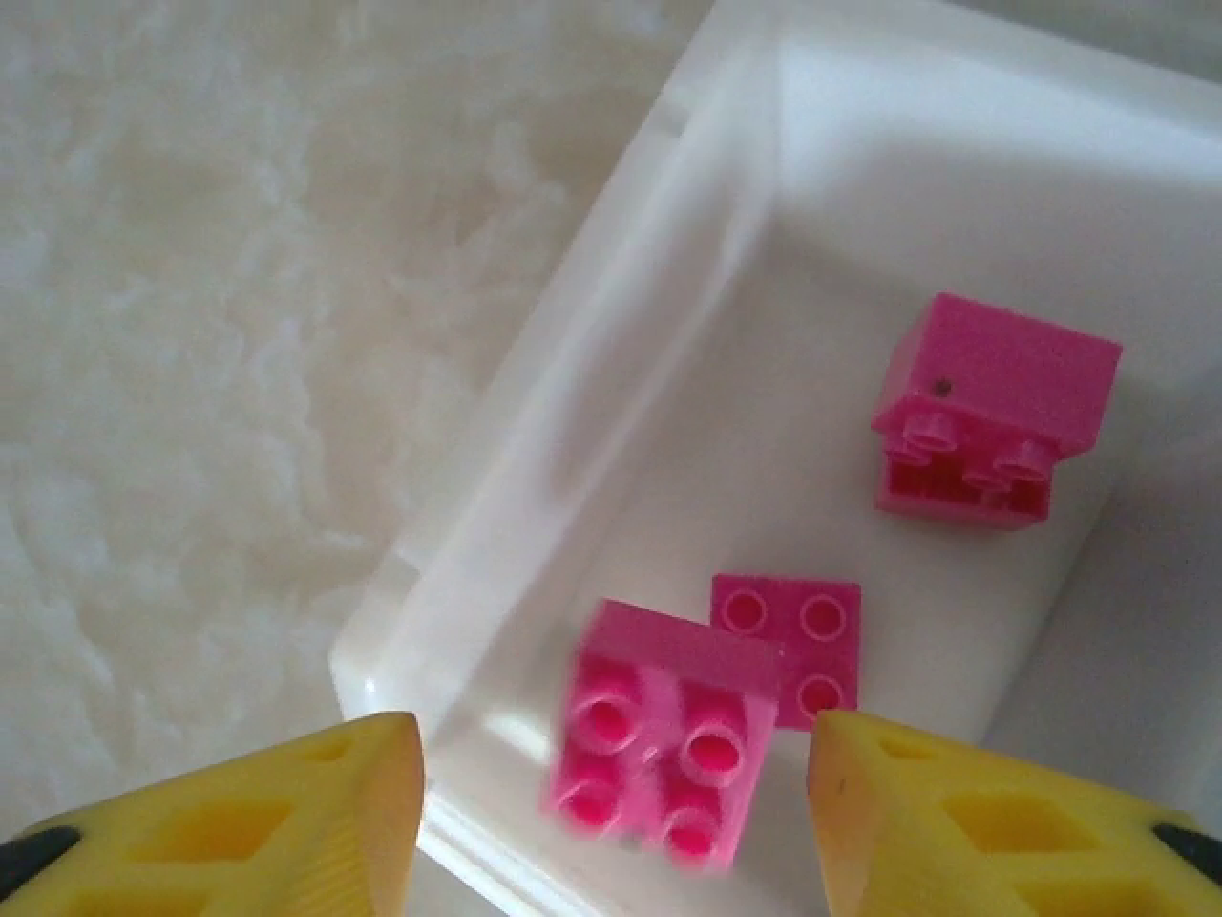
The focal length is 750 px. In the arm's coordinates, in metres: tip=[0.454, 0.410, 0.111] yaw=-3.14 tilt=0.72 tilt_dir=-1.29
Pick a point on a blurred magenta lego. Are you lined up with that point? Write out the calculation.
Blurred magenta lego: pixel (667, 759)
Going straight down, the gripper lands at: (651, 730)
Offset right in the image ≈ 0.002 m
Offset up in the image ≈ -0.004 m
Image right, in the arm's axes = (cos(yaw), sin(yaw)) = (cos(-3.14), sin(-3.14)) = (-1.000, -0.002)
Image up, in the arm's axes = (-sin(yaw), cos(yaw)) = (0.002, -1.000)
Move = offset right × image right + offset up × image up = 0.002 × (-1.000, -0.002) + (-0.004) × (0.002, -1.000) = (-0.002, 0.004) m
New position = tip + move = (0.454, 0.410) + (-0.002, 0.004) = (0.452, 0.414) m
Length of the move = √((-0.002)² + 0.004²) = 0.004 m
Lined up (within 0.02 m)? 0.004 < 0.02, so yes
